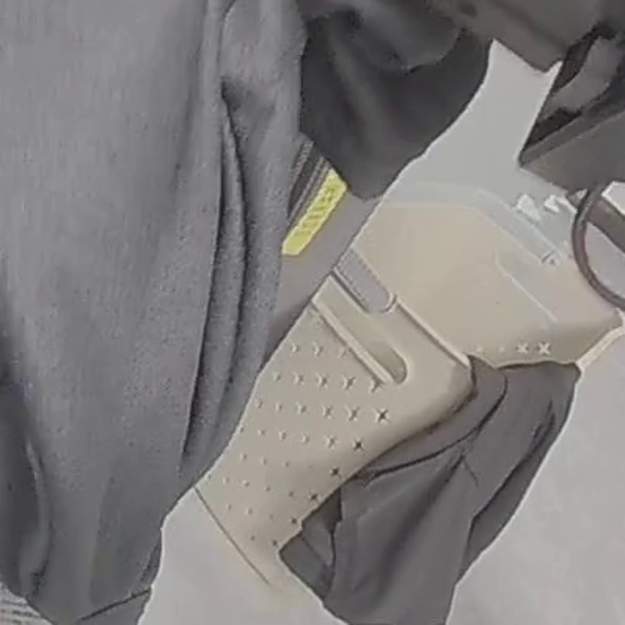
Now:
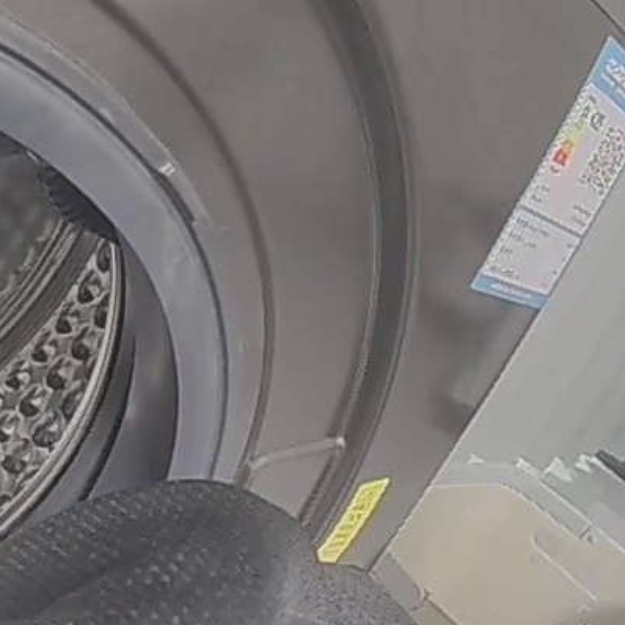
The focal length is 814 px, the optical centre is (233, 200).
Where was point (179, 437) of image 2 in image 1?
hidden
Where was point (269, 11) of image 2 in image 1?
out of view
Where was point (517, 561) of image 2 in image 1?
[482, 282]
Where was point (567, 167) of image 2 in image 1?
out of view
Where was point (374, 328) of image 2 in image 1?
hidden
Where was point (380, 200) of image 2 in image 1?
out of view
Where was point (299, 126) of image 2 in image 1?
out of view
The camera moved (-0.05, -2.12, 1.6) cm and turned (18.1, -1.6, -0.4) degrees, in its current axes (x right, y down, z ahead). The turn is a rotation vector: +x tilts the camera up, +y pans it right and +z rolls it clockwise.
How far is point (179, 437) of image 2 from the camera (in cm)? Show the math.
Same point in image 1: hidden, so can't triangulate
Estimated depth ~ 26.8 cm
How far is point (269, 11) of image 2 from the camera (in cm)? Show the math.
Same point in image 1: out of view, so can't triangulate
Estimated depth ~ 21.2 cm
